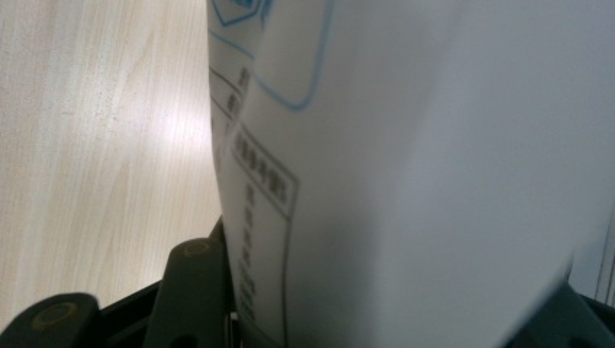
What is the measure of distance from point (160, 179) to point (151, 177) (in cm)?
1.2

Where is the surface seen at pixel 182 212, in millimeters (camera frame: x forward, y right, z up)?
(271, -107, -32)

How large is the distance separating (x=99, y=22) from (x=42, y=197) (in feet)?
0.28

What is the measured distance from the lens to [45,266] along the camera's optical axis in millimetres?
139

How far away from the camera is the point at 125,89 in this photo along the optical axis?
0.576ft

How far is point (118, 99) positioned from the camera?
170 millimetres

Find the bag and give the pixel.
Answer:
[405,158]

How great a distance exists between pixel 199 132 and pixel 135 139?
9.5 centimetres

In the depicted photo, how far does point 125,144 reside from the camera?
182 mm

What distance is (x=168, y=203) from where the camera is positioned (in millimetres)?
245

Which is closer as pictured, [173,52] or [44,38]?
[44,38]

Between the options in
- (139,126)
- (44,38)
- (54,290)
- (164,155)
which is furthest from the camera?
(164,155)

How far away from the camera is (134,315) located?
7.0cm

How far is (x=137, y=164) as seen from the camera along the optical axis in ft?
0.65

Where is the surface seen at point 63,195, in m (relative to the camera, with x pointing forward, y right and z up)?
(0.143, -0.112, -0.009)

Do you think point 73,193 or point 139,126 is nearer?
point 73,193

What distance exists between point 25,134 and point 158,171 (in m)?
0.10

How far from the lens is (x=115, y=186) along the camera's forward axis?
0.18 metres
